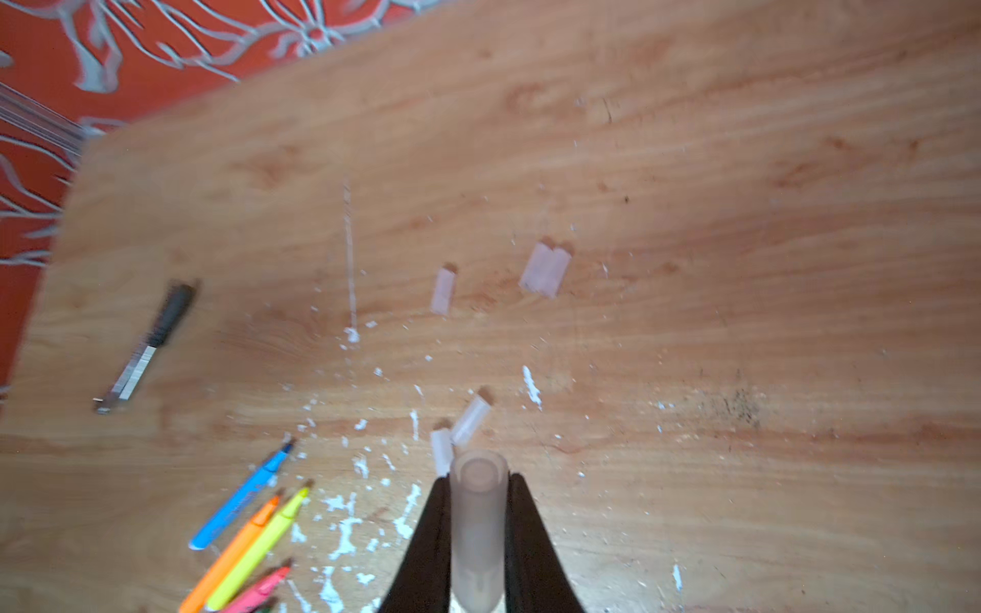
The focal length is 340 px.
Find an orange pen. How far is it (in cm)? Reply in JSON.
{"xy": [216, 573], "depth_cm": 29.6}
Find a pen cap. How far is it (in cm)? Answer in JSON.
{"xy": [478, 473], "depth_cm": 9.0}
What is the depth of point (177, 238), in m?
0.449
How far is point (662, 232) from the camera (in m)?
0.269
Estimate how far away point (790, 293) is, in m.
0.234
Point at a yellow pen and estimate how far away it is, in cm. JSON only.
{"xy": [281, 522], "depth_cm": 29.3}
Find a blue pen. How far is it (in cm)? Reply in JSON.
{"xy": [226, 514], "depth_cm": 31.2}
